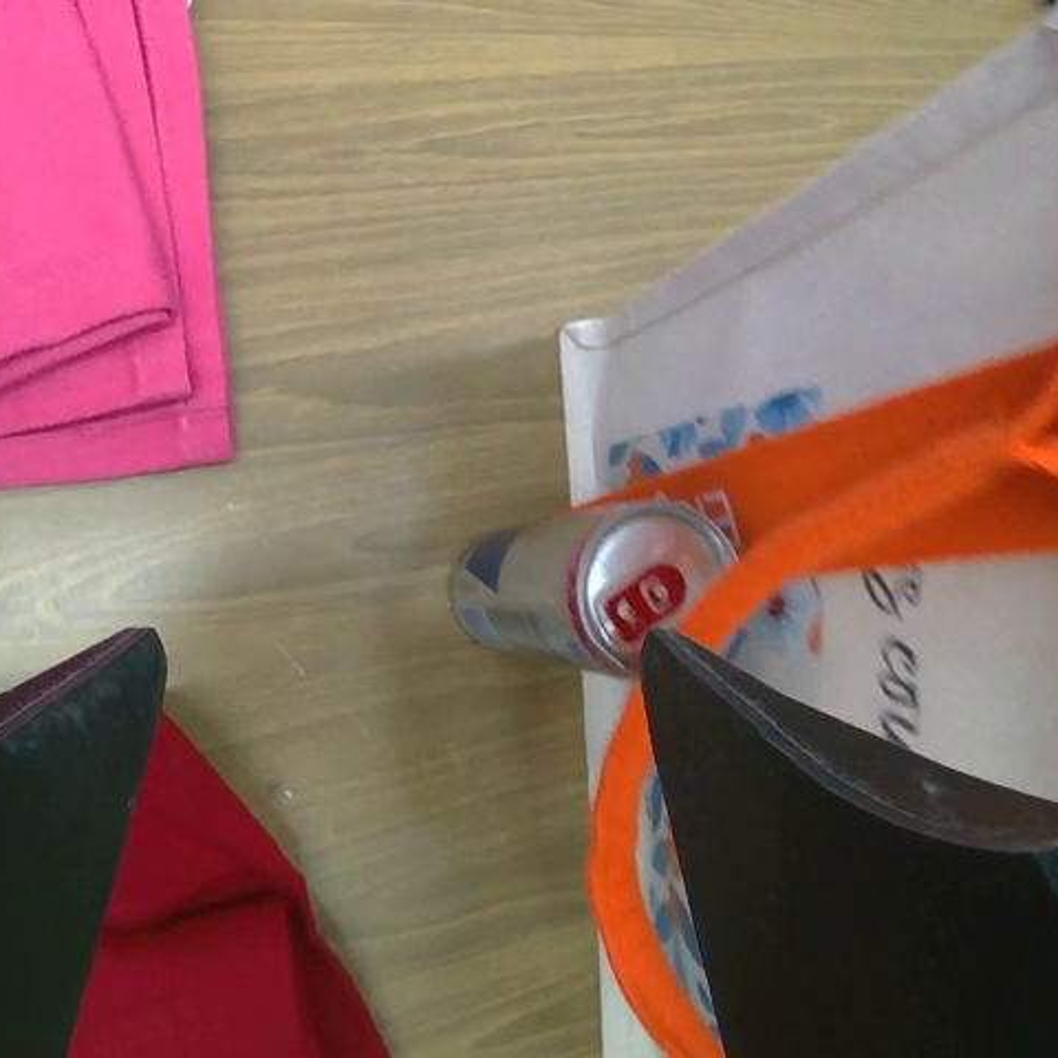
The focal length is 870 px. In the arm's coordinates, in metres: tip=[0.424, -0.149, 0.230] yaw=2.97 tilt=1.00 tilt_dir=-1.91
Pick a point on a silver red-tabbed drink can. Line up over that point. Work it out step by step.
Silver red-tabbed drink can: pixel (574, 585)
Where the gripper would land: (294, 638)
Offset right in the image ≈ 0.065 m
Offset up in the image ≈ 0.015 m
Image right, in the arm's axes = (cos(yaw), sin(yaw)) = (cos(2.97), sin(2.97)) = (-0.985, 0.171)
Image up, in the arm's axes = (-sin(yaw), cos(yaw)) = (-0.171, -0.985)
Move = offset right × image right + offset up × image up = 0.065 × (-0.985, 0.171) + 0.015 × (-0.171, -0.985) = (-0.067, -0.004) m
Target = tip + move = (0.424, -0.149) + (-0.067, -0.004) = (0.357, -0.153) m
Distance to move = √((-0.067)² + (-0.004)²) = 0.067 m
Lined up before the move (within 0.02 m)? 0.067 ≥ 0.02, so no
